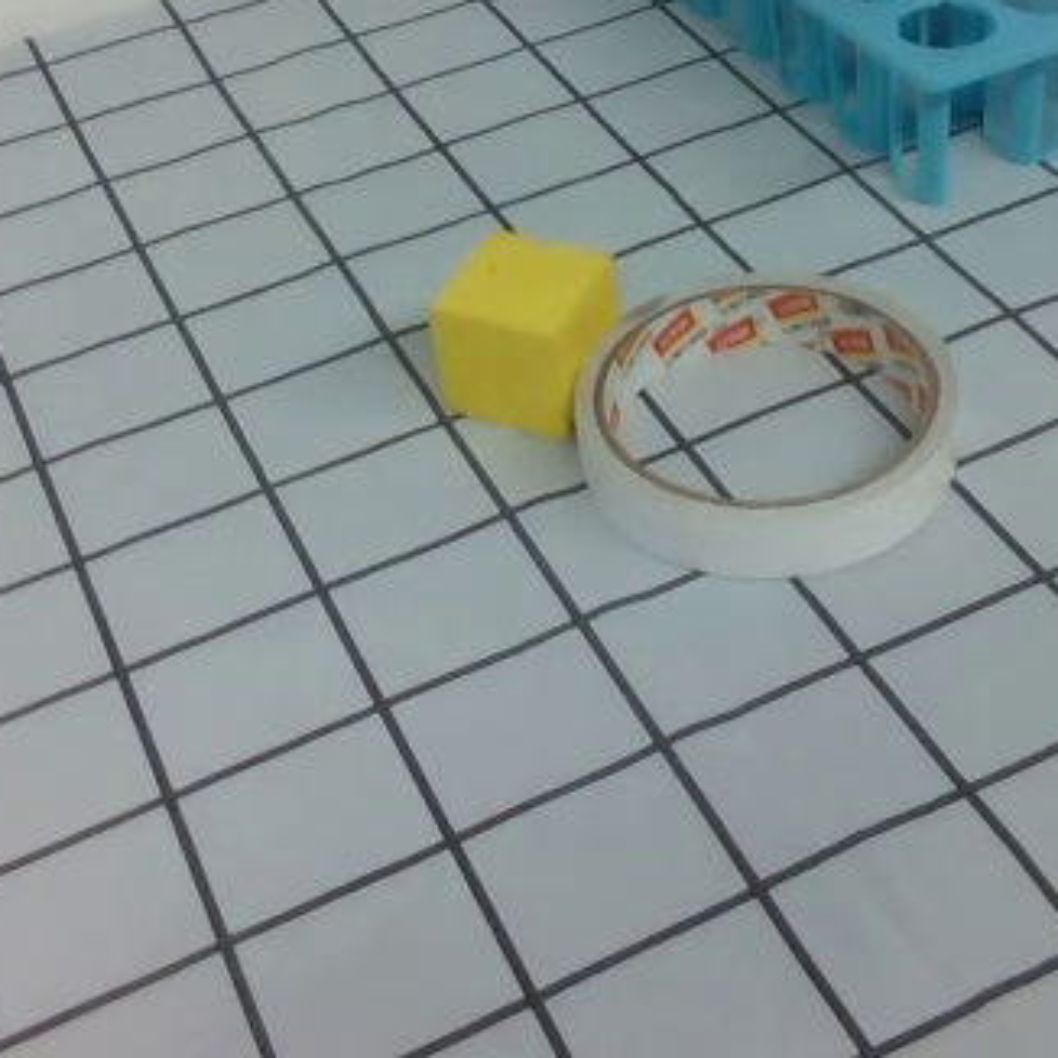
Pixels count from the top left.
The estimated width of the yellow cube at column 520, row 319 is 41 mm.
From the image, the width of the tape roll at column 829, row 530 is estimated at 88 mm.
The image puts the yellow cube at column 520, row 319 at a depth of 476 mm.
